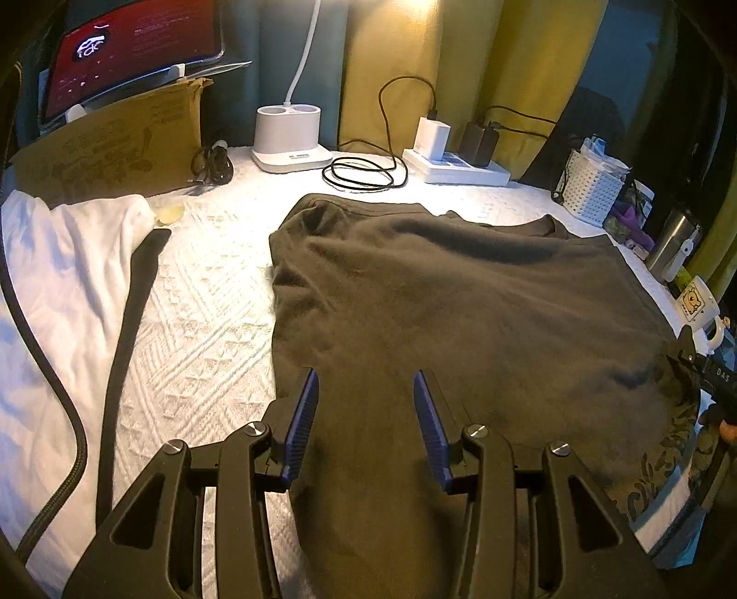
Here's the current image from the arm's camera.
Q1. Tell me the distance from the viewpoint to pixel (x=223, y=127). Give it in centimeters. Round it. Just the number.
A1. 31

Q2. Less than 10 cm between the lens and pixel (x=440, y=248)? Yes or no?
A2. No.

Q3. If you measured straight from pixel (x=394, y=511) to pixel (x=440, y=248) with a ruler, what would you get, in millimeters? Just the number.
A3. 190

